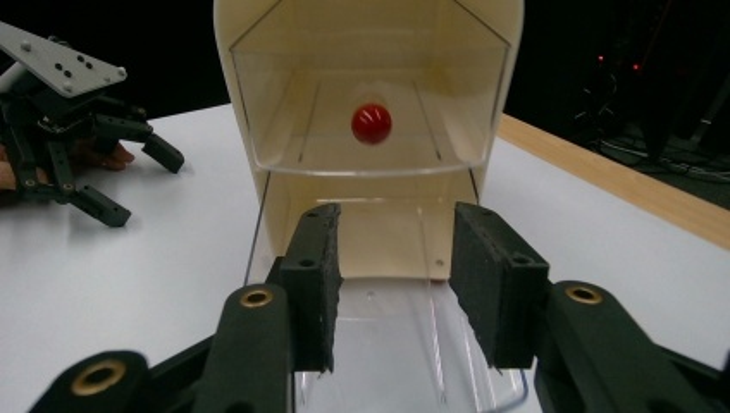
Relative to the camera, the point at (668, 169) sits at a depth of 1.58 metres.
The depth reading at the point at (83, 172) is 0.39 metres.
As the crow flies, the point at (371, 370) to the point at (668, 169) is 1.89 metres.
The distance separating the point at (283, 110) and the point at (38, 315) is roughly 0.21 metres.
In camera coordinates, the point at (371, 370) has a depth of 0.21 metres.
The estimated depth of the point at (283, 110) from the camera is 0.24 metres.
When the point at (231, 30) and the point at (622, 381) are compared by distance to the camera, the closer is the point at (622, 381).
